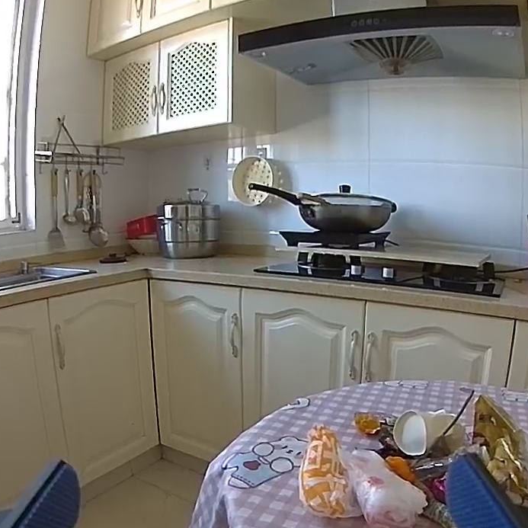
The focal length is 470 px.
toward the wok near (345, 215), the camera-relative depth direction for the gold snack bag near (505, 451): farther
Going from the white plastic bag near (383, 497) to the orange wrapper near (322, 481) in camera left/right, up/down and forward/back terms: 50 mm left, 4 mm up and 39 mm forward.
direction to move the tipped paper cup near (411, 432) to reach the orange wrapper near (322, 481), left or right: left
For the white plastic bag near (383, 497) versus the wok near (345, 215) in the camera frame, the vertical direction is down.
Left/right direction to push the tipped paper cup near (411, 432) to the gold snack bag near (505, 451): right.
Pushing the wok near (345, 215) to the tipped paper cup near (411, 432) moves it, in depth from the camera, closer
